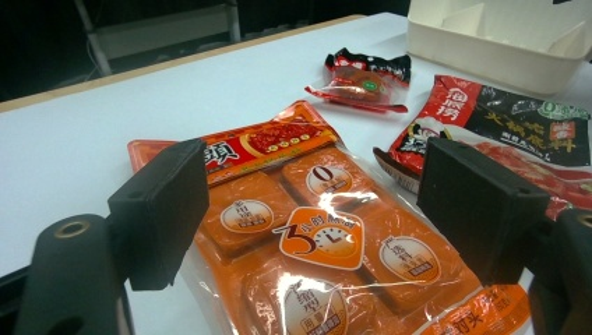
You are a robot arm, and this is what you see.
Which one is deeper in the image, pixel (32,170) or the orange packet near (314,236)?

pixel (32,170)

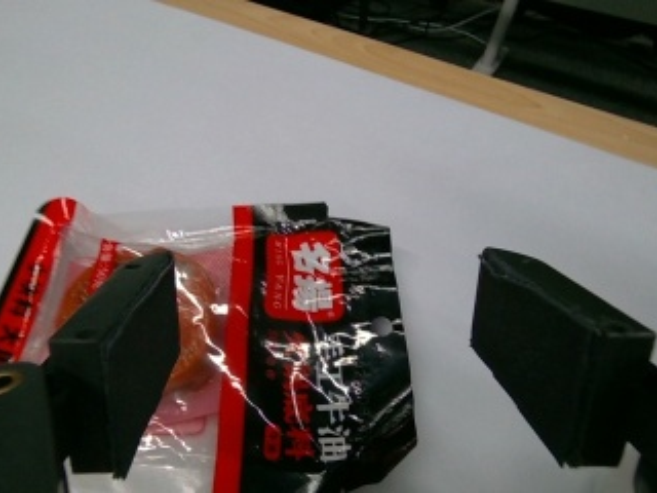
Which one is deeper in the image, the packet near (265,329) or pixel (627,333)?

packet near (265,329)

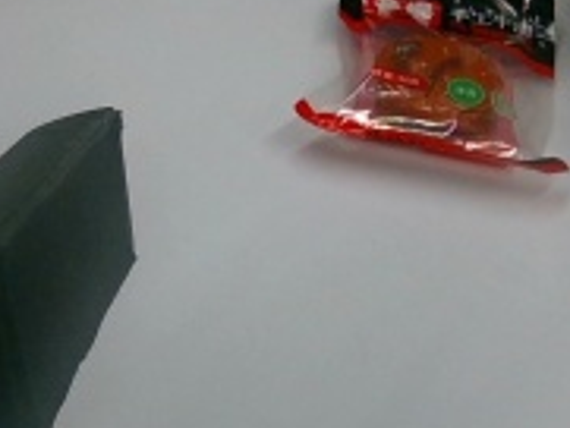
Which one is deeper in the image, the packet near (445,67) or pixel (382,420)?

packet near (445,67)

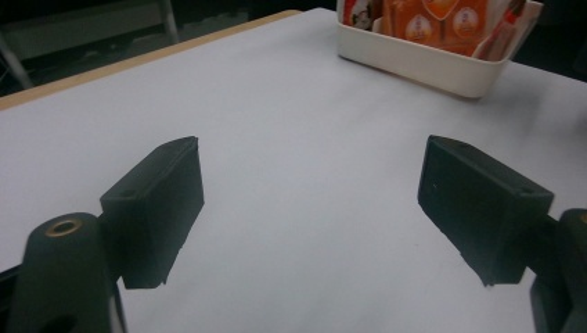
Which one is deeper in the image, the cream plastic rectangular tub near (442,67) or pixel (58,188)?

cream plastic rectangular tub near (442,67)

